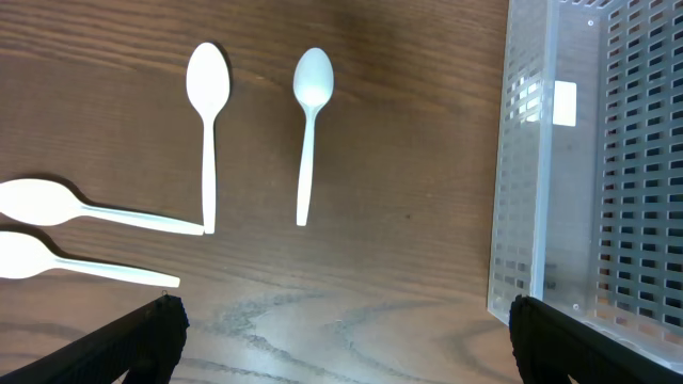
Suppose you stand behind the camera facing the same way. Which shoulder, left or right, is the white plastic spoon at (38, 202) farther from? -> right
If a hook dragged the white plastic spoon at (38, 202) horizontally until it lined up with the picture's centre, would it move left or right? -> right
